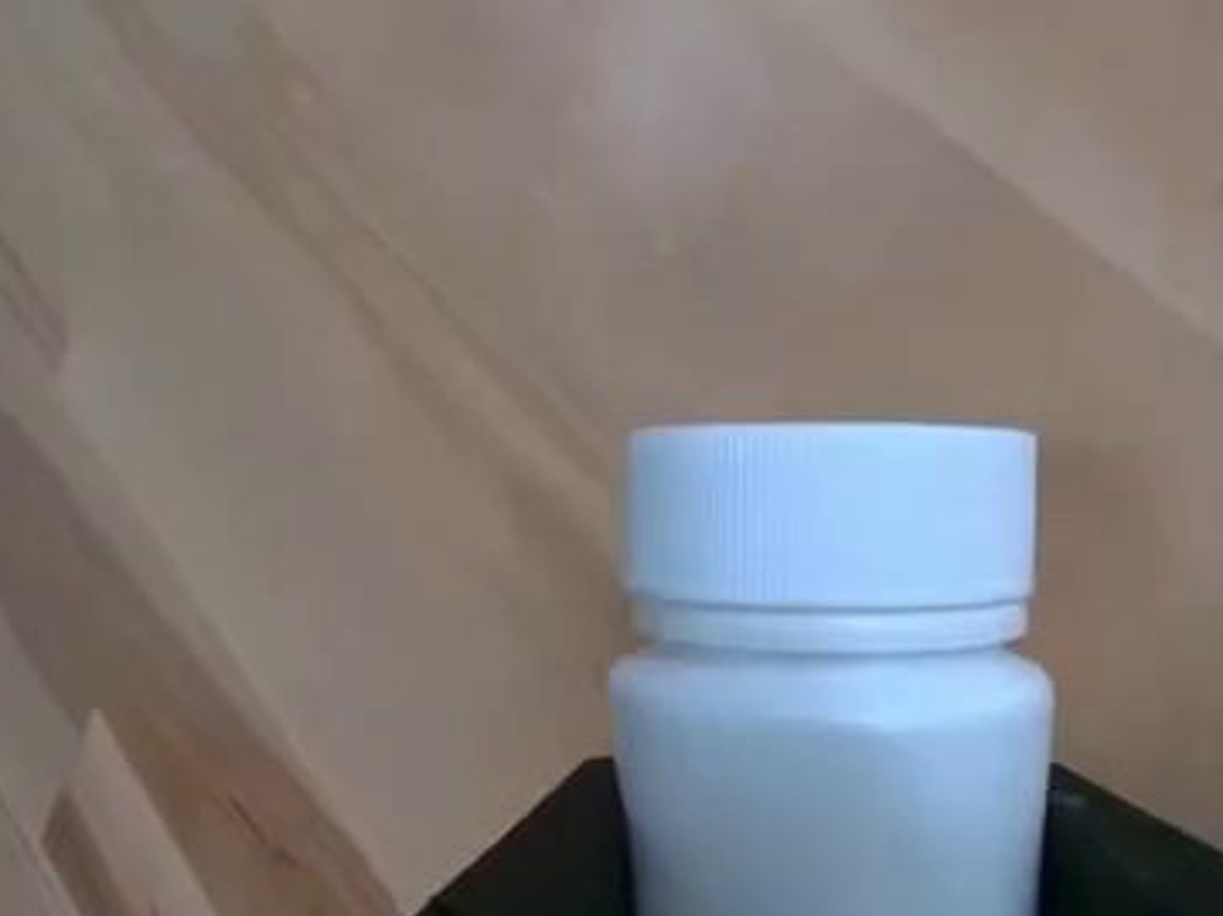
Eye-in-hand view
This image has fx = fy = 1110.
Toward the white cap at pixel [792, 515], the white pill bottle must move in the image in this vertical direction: up.
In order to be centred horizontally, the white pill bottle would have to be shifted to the left.
